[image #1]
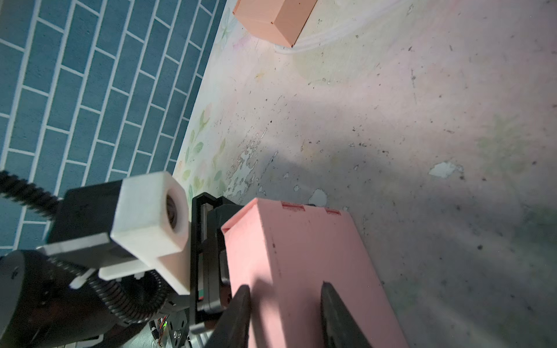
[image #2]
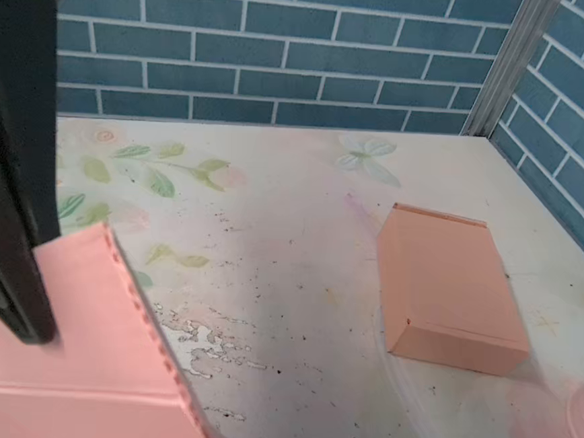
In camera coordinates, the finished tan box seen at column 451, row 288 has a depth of 41.7 cm.
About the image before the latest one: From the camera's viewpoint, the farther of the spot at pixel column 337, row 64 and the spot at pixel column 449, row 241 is the spot at pixel column 337, row 64.
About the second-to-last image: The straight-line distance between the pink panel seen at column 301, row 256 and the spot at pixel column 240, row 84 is 34.7 cm.
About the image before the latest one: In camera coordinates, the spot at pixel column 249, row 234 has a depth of 10.4 cm.
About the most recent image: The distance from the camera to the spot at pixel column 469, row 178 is 64.9 cm.
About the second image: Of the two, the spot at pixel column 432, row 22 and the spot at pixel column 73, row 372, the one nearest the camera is the spot at pixel column 73, row 372.
